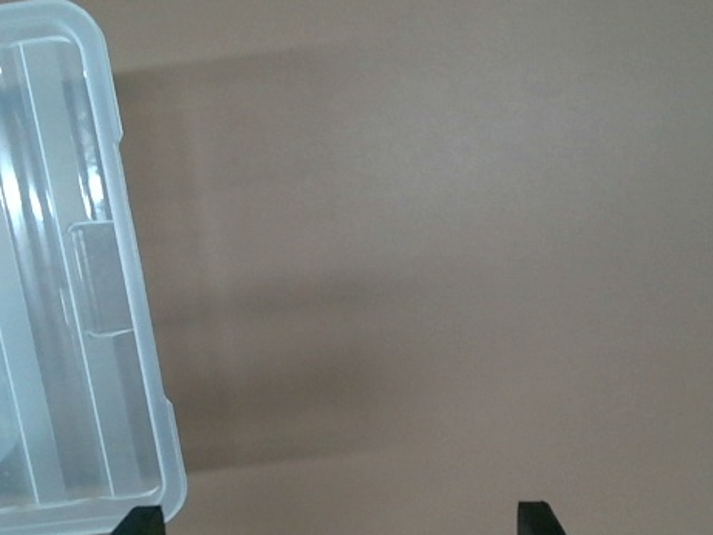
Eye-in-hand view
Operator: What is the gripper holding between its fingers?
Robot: Nothing
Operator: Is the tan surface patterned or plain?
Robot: Mostly plain
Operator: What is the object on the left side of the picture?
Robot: A clear plastic container
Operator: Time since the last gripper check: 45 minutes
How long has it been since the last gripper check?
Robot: It has been 45 minutes since the last gripper check.
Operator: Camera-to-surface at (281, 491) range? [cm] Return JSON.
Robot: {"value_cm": 65.0}
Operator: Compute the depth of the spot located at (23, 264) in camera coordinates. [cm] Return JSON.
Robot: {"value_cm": 49.7}
